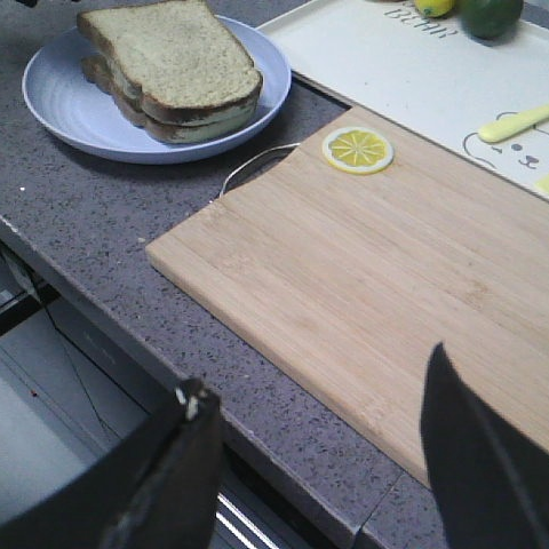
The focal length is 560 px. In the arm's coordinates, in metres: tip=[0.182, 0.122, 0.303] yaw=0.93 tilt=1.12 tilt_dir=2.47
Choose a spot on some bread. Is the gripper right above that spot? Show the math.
Bread: pixel (174, 68)
Where the gripper would land: below the picture
Offset right in the picture ≈ -0.102 m
Offset up in the picture ≈ 0.368 m
Picture right, in the arm's axes = (cos(yaw), sin(yaw)) = (cos(0.93), sin(0.93)) = (0.598, 0.802)
Picture up, in the arm's axes = (-sin(yaw), cos(yaw)) = (-0.802, 0.598)
Move = offset right × picture right + offset up × picture up = -0.102 × (0.598, 0.802) + 0.368 × (-0.802, 0.598) = (-0.356, 0.138) m
Goal = tip + move = (0.182, 0.122) + (-0.356, 0.138) = (-0.174, 0.260) m
Distance to move = √((-0.356)² + 0.138²) = 0.382 m
Lined up (within 0.02 m)? 0.382 ≥ 0.02, so no
